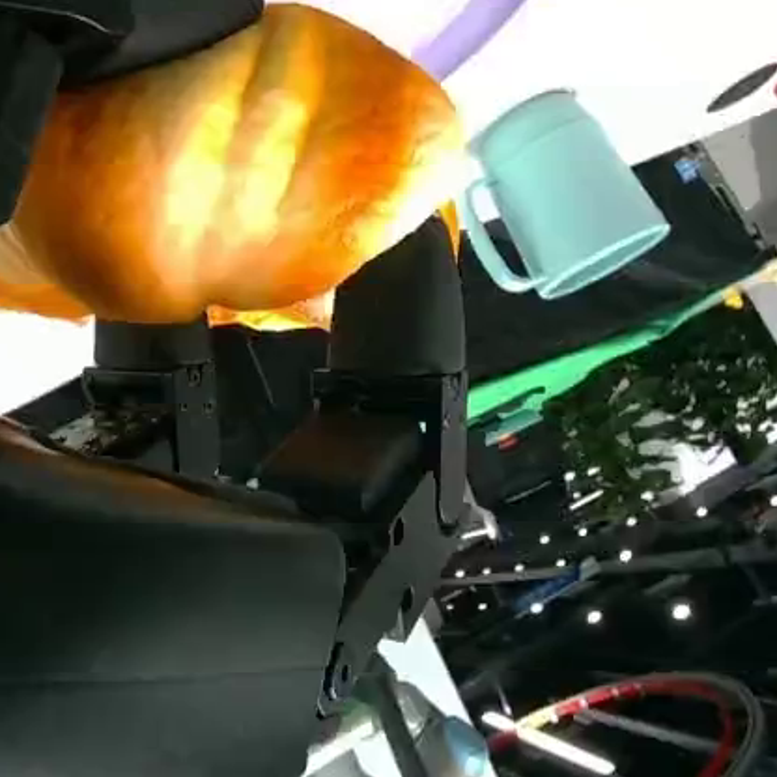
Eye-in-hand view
What would you say the width of the mug located at <578, 211> is? Roughly is fine. -> ~9 cm.
distance from camera to the mug located at <578, 211>? Roughly is fine. -> ~38 cm.
